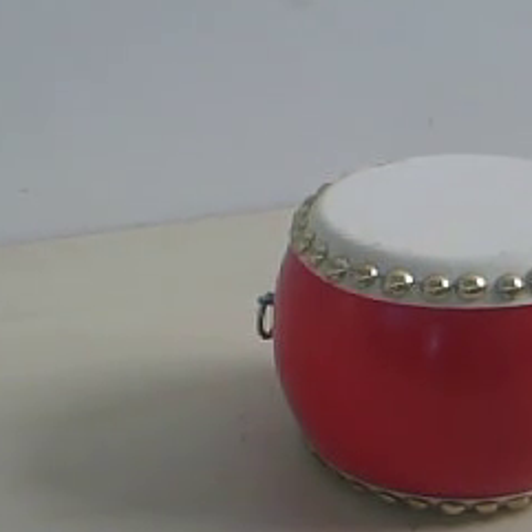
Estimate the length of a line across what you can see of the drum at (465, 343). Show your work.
Real size ≈ 14.3 cm
Opposite edges: (413, 160), (511, 506)
Apparent size = √((511 − 413)² + (506 − 160)²) = 360 px
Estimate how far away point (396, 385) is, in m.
0.384
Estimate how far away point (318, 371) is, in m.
0.407
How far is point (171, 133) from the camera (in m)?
0.658
